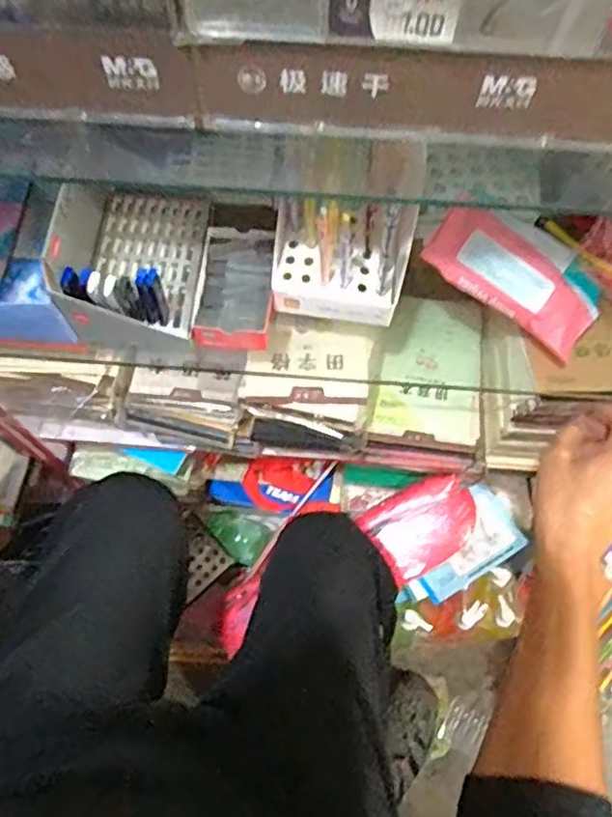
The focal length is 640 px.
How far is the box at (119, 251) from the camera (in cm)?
59.5
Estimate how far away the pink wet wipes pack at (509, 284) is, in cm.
61.6
